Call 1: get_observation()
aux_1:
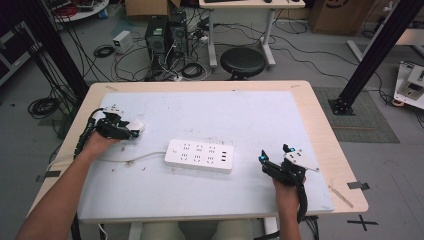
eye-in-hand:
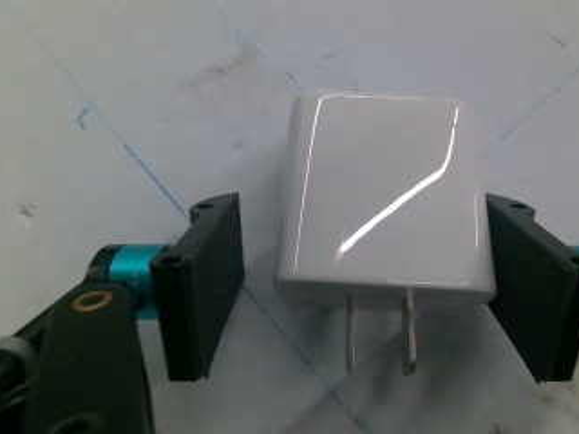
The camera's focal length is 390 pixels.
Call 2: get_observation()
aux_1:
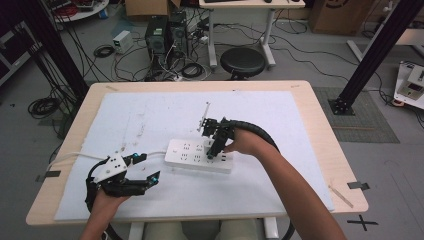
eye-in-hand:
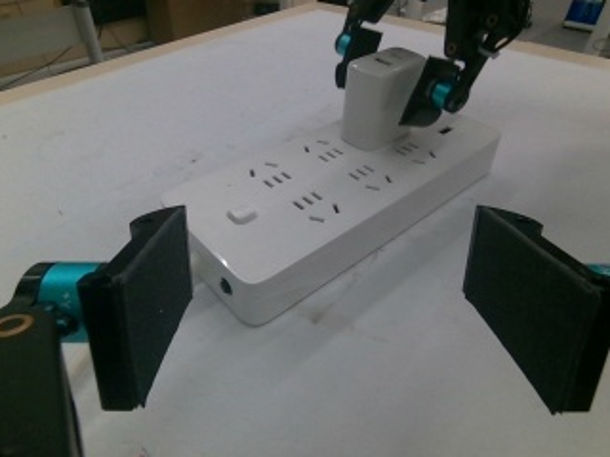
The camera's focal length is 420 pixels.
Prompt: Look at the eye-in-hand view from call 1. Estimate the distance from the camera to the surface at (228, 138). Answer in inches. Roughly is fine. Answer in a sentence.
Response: The surface at (228, 138) appears at a camera distance of 5 in.

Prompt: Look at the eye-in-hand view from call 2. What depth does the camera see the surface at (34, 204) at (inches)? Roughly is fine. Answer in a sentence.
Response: From where the picture was taken, the surface at (34, 204) is about 10 in away.

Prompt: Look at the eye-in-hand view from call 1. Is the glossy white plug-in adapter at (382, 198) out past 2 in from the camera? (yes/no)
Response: yes

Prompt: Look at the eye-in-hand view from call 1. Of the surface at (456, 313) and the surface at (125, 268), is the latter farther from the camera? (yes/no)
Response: no

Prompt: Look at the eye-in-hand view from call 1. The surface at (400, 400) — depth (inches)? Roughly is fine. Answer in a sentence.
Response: The distance between the camera and the surface at (400, 400) comes out to 4 in.

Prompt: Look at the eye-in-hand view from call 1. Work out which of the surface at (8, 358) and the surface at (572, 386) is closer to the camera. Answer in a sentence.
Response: Comparing the surface at (8, 358) and the surface at (572, 386), the smaller distance from the camera belongs to the surface at (8, 358).

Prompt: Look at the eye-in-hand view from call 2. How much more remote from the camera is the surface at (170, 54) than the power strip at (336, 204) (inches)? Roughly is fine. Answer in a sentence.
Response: From the camera, the surface at (170, 54) is more distant than the power strip at (336, 204) by 10 in.

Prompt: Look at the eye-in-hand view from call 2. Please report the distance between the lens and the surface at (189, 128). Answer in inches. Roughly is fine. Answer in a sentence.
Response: The camera sees the surface at (189, 128) at a depth of 13 in.

